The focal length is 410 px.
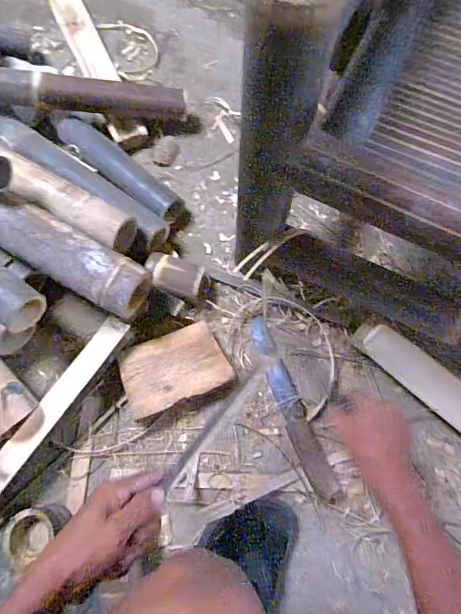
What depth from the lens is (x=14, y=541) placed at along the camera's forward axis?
56.0cm

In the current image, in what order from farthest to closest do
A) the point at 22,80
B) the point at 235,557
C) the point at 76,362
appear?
the point at 22,80 > the point at 76,362 > the point at 235,557

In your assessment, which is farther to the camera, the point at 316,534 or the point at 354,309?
the point at 354,309

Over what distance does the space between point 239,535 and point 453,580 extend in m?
0.324

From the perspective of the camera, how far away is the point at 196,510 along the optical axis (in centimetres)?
61.4

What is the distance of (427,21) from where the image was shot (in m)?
0.724

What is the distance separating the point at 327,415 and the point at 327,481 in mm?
99

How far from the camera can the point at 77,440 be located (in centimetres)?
64.2

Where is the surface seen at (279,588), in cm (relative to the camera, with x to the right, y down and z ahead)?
(6.9, 39.8, 58.1)

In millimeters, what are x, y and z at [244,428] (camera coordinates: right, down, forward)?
(23, 199, 668)

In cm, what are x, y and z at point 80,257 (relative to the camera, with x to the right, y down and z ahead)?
(-22.0, -7.2, 60.2)

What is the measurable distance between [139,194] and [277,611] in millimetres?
678

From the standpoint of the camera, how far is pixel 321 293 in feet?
2.288

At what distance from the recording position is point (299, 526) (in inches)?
24.32

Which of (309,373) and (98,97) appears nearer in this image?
(309,373)

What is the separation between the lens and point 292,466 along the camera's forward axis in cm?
64.4

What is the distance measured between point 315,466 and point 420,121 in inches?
29.21

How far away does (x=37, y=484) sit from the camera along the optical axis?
61.0 centimetres

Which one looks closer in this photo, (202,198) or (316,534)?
(316,534)

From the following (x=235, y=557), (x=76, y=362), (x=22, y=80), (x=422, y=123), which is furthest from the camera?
(x=422, y=123)

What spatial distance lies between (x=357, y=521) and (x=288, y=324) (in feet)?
1.061

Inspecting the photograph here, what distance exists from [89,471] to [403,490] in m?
0.493

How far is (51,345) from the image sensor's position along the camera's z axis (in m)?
0.708
